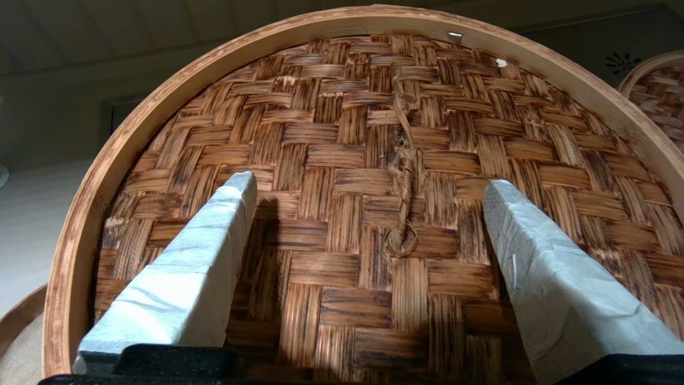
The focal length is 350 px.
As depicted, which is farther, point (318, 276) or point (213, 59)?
point (213, 59)

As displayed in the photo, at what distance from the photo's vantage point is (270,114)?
0.173 m

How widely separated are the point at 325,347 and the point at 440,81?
0.470 feet

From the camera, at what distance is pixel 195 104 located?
18.3cm

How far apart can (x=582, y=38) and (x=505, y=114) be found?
60.5cm

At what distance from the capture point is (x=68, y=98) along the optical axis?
2.052 ft

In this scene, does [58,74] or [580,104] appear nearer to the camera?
[580,104]

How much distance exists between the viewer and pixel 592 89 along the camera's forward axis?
0.567 ft

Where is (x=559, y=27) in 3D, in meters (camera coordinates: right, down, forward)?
(0.392, -0.309, 0.624)

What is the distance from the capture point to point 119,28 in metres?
0.554

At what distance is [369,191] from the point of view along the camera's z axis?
0.479ft

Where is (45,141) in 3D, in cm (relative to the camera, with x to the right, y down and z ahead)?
(-50.3, -9.5, 58.3)

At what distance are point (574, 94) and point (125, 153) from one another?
22.7 centimetres

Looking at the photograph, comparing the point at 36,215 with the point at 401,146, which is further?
the point at 36,215

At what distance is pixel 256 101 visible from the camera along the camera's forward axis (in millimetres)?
179

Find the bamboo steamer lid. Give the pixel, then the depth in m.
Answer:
(342,161), 0.155 m

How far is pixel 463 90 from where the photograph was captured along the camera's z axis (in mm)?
181

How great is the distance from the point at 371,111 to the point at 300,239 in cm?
7.5
